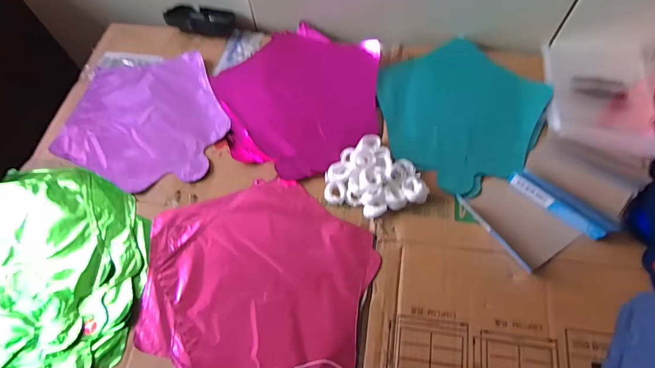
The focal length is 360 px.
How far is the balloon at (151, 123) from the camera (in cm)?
50.7
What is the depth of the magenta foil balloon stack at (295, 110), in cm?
51.0
